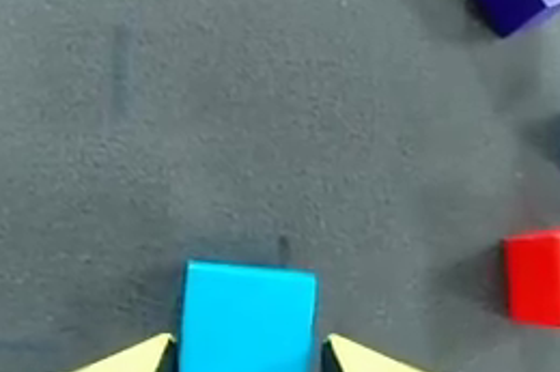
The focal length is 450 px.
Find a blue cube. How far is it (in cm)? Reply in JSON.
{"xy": [250, 317], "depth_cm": 10.2}
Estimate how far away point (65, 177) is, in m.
0.131
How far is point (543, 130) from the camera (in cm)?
15.4
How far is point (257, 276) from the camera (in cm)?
10.4
